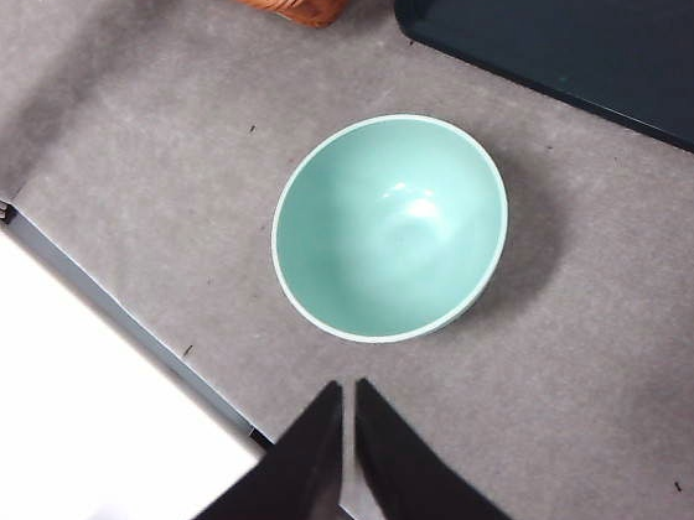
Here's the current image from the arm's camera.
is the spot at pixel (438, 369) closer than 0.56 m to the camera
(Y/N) Y.
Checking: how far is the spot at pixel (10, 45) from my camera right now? About 0.514 m.
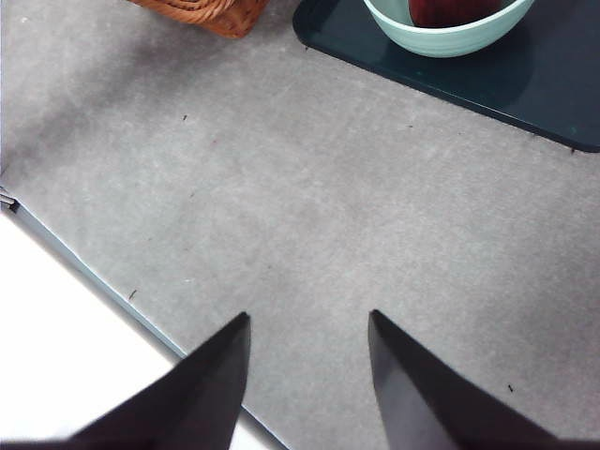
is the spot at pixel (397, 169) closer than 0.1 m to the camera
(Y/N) N.
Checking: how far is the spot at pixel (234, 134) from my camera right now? About 0.351 m.
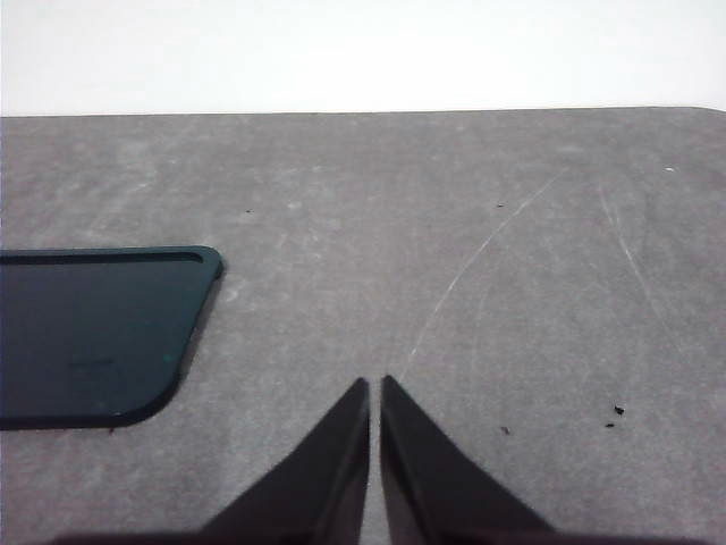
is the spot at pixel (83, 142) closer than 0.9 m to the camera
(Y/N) Y.
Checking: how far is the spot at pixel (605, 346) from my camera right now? About 0.301 m.
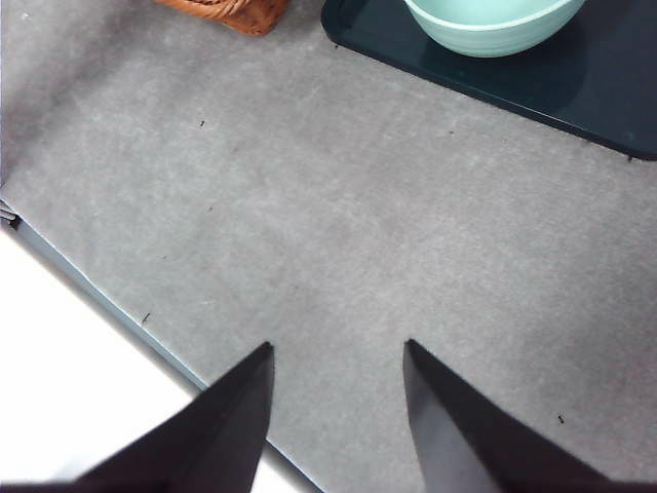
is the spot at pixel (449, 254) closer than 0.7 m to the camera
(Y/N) Y.
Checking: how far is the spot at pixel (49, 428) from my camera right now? About 0.333 m.
